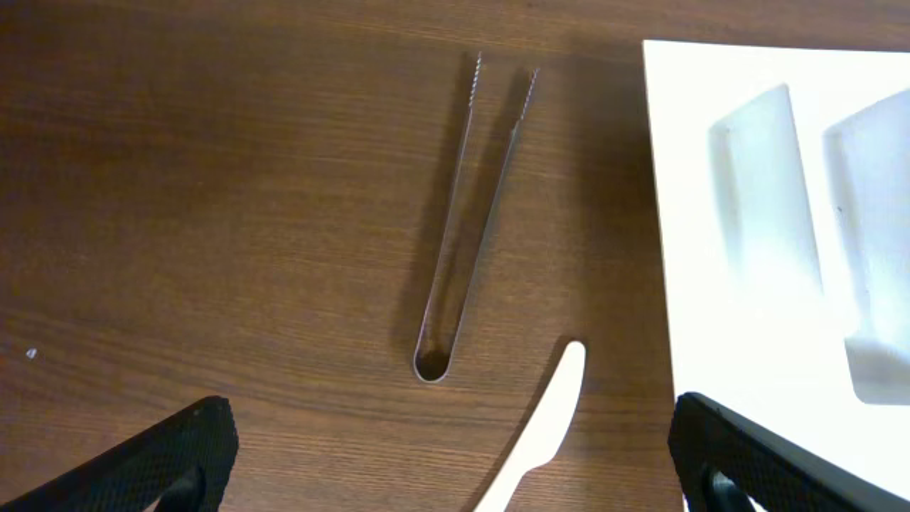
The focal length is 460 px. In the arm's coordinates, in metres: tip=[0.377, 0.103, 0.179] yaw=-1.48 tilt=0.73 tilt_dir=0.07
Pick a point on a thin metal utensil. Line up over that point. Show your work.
Thin metal utensil: pixel (431, 360)
Going straight down, the gripper lands at: (447, 398)
Gap right in the picture: about -0.010 m
Gap up in the picture: about 0.023 m
Picture right, in the arm's axes = (cos(yaw), sin(yaw)) = (cos(-1.48), sin(-1.48)) = (0.091, -0.996)
Picture up, in the arm's axes = (-sin(yaw), cos(yaw)) = (0.996, 0.091)
Move = gap right * picture right + gap up * picture up = -0.010 * (0.091, -0.996) + 0.023 * (0.996, 0.091) = (0.022, 0.012) m
New position = tip + move = (0.377, 0.103) + (0.022, 0.012) = (0.399, 0.115) m
Distance to move = sqrt(0.022^2 + 0.012^2) = 0.025 m
Lined up to begin with (within 0.02 m)? 0.025 >= 0.02, so no
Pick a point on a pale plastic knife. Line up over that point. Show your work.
Pale plastic knife: pixel (538, 443)
Going straight down, the gripper lands at: (447, 398)
Gap right in the picture: about 0.054 m
Gap up in the picture: about -0.024 m
Picture right, in the arm's axes = (cos(yaw), sin(yaw)) = (cos(-1.48), sin(-1.48)) = (0.091, -0.996)
Picture up, in the arm's axes = (-sin(yaw), cos(yaw)) = (0.996, 0.091)
Move = gap right * picture right + gap up * picture up = 0.054 * (0.091, -0.996) + (-0.024) * (0.996, 0.091) = (-0.019, -0.056) m
New position = tip + move = (0.377, 0.103) + (-0.019, -0.056) = (0.358, 0.047) m
Distance to move = sqrt((-0.019)^2 + (-0.056)^2) = 0.059 m
Lined up to begin with (within 0.02 m)? 0.059 >= 0.02, so no
